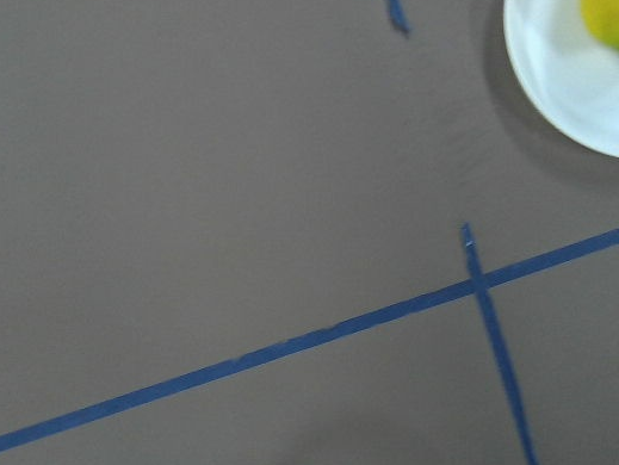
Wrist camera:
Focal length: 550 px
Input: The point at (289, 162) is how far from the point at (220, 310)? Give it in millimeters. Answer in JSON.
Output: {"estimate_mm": 105}
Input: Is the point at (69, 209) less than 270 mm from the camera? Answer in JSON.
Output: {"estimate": false}
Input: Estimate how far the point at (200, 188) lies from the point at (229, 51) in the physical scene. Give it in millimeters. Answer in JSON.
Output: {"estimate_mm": 91}
